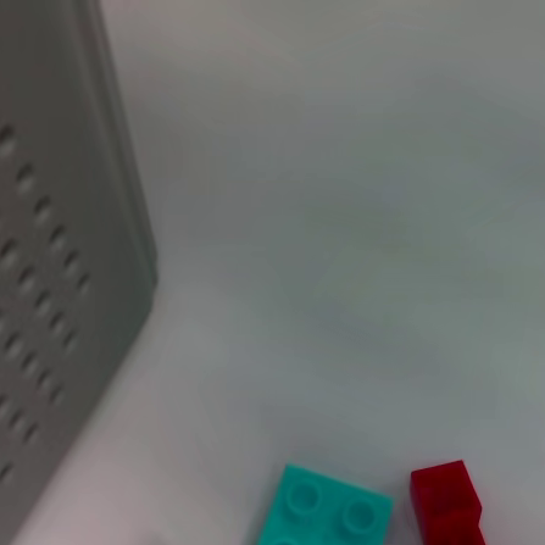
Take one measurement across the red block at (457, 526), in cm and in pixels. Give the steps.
Physical size ≈ 1.6 cm
Edges: (423, 536), (479, 521)
Size in pixels = sqrt((479 - 423)^2 + (536 - 521)^2) = 58 px
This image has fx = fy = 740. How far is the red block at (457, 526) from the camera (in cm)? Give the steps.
Distance = focal length * physical size / size in pixels = 740 * 1.6 / 58 = 20.4 cm
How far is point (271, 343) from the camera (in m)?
0.230
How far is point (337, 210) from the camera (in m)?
0.253
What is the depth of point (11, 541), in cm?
18.8
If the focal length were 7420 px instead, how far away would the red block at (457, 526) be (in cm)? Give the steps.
Distance = focal length * physical size / size in pixels = 7420 * 1.6 / 58 = 204.7 cm
